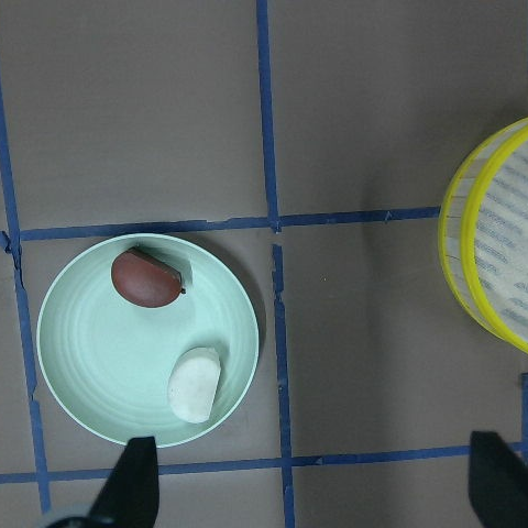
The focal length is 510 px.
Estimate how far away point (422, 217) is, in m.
0.483
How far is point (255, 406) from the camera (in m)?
0.504
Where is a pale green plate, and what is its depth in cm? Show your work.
Position in the image: (109, 351)
Edges: (37, 340), (257, 340)
Size in the image = 257 - 37 = 220 px
True size ≈ 20.0 cm
Distance = focal length · true size / size in the image = 510 · 20.0 / 220 = 46.4 cm
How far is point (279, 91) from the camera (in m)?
0.464
